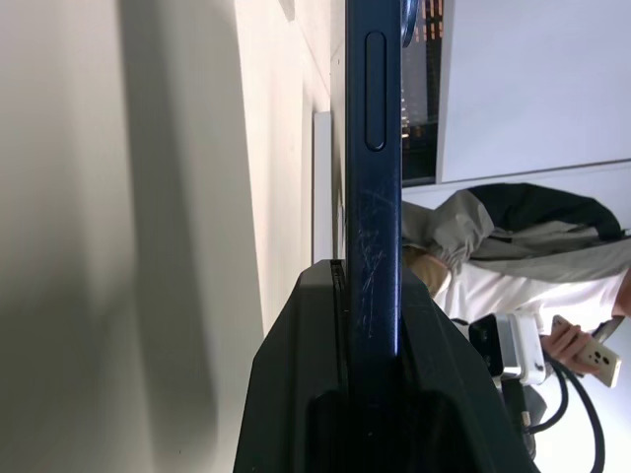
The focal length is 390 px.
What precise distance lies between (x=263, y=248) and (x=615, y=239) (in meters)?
1.078

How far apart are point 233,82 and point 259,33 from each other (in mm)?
55

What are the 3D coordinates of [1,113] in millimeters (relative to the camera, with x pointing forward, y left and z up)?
(73, 60, 24)

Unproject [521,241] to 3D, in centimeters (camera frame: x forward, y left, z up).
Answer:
(97.4, -51.9, -1.0)

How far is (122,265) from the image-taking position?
97 millimetres

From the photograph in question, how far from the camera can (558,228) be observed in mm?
954

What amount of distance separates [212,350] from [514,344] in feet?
0.694

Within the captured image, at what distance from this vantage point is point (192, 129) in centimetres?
13.8

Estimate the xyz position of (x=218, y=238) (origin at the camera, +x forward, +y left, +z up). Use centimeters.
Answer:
(14.8, 3.7, 0.0)

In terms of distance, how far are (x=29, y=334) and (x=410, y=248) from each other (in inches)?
37.68

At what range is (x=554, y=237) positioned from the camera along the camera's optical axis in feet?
3.142

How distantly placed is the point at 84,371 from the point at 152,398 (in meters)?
0.024

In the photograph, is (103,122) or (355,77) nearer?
(355,77)

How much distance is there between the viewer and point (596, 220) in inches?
37.47

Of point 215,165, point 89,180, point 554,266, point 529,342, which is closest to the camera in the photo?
point 89,180

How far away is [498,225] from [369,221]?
1016 millimetres

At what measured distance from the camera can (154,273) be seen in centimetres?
10.9

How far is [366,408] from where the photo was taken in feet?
0.203

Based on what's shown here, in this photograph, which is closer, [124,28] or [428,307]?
[428,307]

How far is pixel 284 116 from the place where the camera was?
247mm

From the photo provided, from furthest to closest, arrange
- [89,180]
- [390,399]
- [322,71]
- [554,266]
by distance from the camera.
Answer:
[554,266], [322,71], [89,180], [390,399]

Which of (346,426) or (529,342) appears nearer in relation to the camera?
(346,426)

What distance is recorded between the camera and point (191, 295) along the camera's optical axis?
12.6 cm
